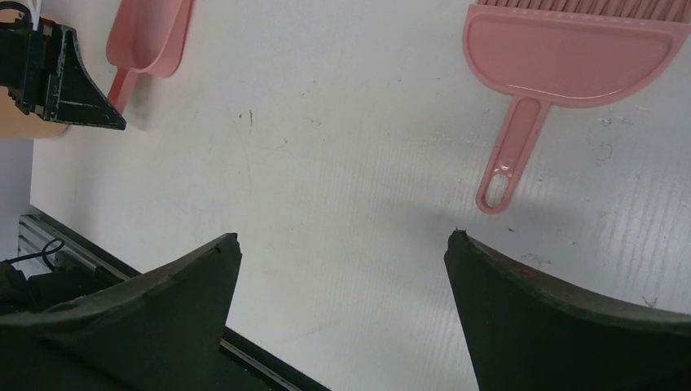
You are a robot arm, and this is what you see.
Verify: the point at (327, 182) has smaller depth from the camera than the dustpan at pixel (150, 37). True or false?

true

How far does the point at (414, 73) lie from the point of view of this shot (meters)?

0.271 meters

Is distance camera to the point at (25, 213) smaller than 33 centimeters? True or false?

false

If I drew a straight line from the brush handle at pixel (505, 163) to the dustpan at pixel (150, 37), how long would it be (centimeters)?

47.2 centimeters

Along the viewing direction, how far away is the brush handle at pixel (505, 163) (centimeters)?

23.8 centimeters

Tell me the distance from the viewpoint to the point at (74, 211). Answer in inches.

23.7 inches

